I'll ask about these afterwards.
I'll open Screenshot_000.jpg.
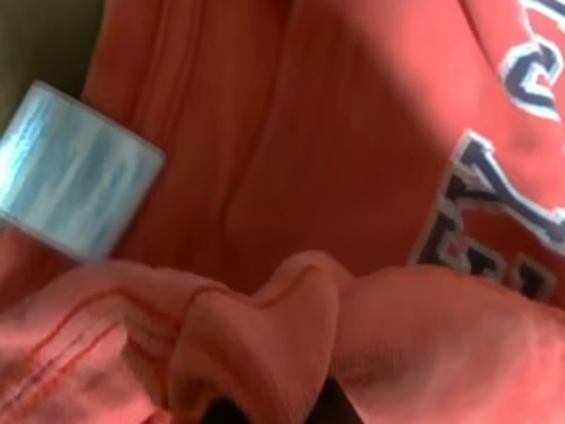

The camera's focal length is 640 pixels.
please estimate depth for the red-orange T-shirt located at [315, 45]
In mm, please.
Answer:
approx. 174 mm
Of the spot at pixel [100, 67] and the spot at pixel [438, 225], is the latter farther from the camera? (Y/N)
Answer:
Y
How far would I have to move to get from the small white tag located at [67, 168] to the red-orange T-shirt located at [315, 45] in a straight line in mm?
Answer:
approx. 74 mm
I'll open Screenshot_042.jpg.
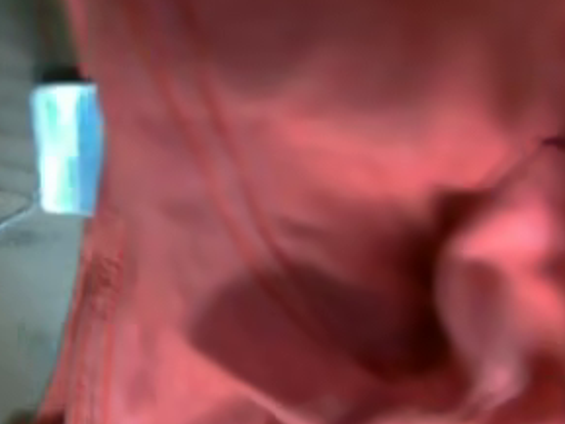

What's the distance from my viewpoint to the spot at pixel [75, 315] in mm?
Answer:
approx. 165 mm
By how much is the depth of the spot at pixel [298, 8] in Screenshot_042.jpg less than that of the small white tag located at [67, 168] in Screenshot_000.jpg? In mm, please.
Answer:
30 mm
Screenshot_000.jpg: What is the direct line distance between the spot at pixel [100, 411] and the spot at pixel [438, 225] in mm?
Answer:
approx. 106 mm
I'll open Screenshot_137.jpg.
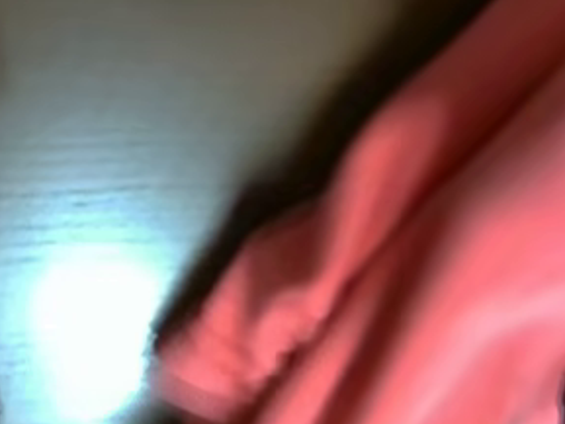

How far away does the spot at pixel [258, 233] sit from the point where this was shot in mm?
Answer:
approx. 169 mm
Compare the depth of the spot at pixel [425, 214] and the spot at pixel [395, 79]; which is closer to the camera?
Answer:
the spot at pixel [425, 214]
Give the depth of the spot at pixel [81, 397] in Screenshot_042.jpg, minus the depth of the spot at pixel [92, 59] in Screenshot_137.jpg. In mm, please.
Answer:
33 mm
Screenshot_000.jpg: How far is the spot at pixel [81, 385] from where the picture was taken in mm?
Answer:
approx. 151 mm
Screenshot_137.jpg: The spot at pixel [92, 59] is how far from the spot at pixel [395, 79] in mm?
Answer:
approx. 76 mm
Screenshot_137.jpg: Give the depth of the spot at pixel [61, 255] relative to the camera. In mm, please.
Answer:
approx. 153 mm
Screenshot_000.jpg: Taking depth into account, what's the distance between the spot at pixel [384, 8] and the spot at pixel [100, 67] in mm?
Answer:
approx. 79 mm
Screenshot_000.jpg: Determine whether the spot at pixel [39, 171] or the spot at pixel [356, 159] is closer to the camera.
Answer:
the spot at pixel [39, 171]
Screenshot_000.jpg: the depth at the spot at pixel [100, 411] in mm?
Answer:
approx. 153 mm
